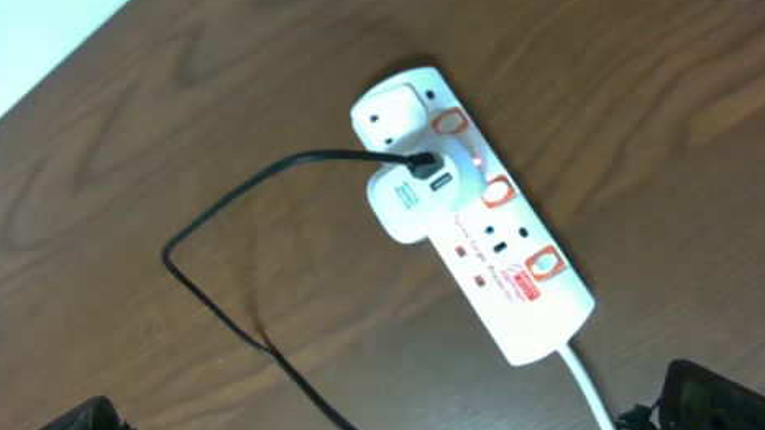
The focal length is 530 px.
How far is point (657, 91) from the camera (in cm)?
33.6
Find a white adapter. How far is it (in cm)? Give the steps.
Position in the image: (458, 205)
Endpoints: (371, 90), (552, 352)
Size in the image = √((552 − 371)² + (352 − 90)²) = 318 px
Real size ≈ 20.6 cm
Depth = focal length × real size / size in the image = 530 × 20.6 / 318 = 34.3 cm
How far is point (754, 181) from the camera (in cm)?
31.9
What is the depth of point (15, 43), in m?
0.441
